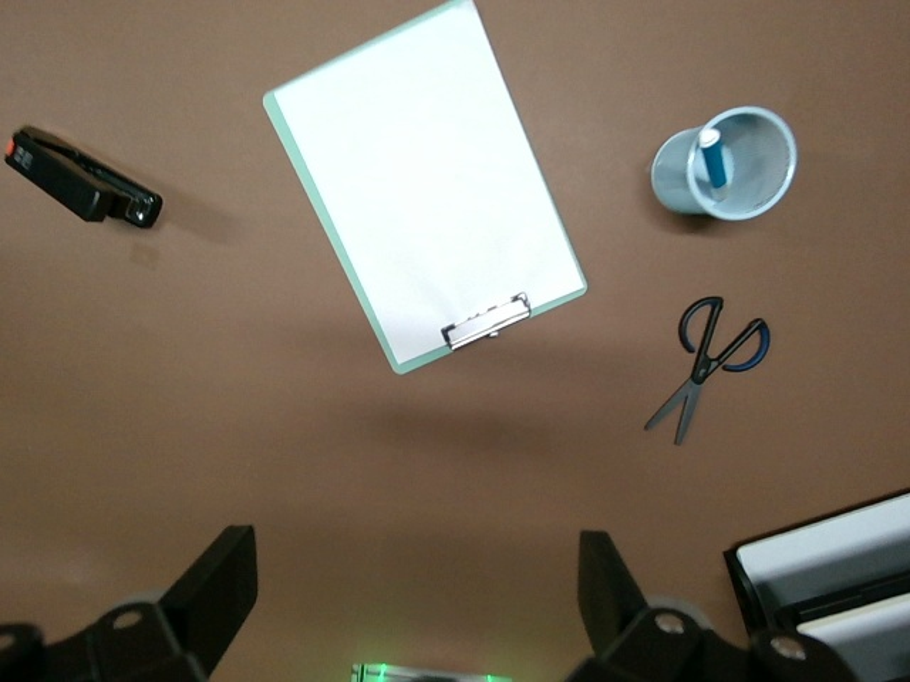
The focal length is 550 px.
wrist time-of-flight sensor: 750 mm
How far forward is the blue marker at <713, 157>, measured from the fingertips along where the gripper points? Tell me briefly. -> 12.9 inches.
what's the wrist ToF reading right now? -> 750 mm
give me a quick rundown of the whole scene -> A brown surface seen from above holds a clipboard with blank paper, a black stapler, open scissors and a light-coloured cup with a pen or marker in it. A black-edged tray or box with white panels is partly in view at the lower right, and a green-lit object pokes in at the bottom edge. Two dark gripper fingers show at the bottom.
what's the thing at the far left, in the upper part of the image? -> It's a black stapler with a bit of orange-red at one end.
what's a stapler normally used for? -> It's used to fasten sheets of paper together with staples.
Tell me how to nudge the arm so it's aiming right at the blue marker at <713, 157>. Answer in a sentence. -> That's 9.2 inches to the right and 7.2 inches up.
